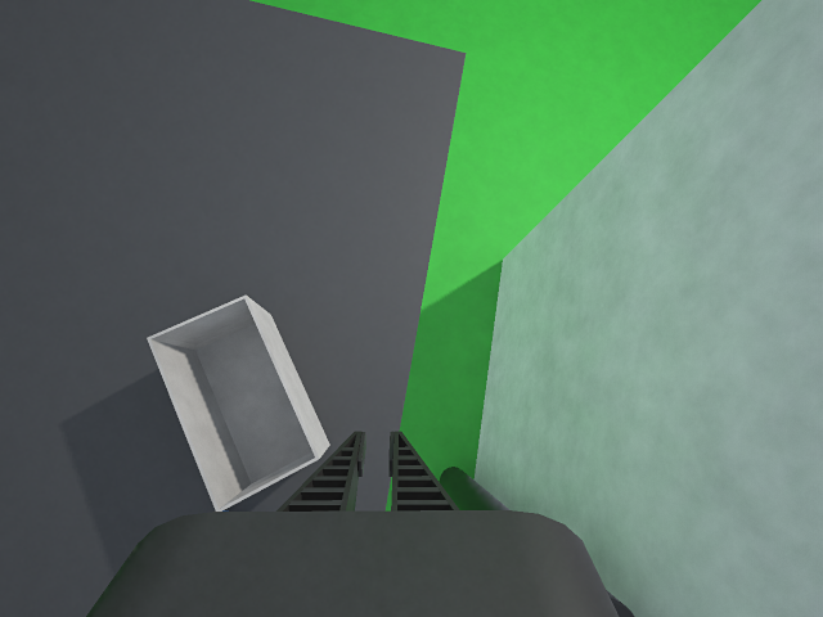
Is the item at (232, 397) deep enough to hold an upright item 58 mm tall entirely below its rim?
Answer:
Yep
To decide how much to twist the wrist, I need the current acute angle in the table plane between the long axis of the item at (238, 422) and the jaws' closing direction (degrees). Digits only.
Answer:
63
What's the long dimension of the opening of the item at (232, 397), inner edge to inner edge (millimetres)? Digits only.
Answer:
172
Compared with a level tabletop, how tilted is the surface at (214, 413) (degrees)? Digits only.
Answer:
89
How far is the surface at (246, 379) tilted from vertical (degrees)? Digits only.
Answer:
90
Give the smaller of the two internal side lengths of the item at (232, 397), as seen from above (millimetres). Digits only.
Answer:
94
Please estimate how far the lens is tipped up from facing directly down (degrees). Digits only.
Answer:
14
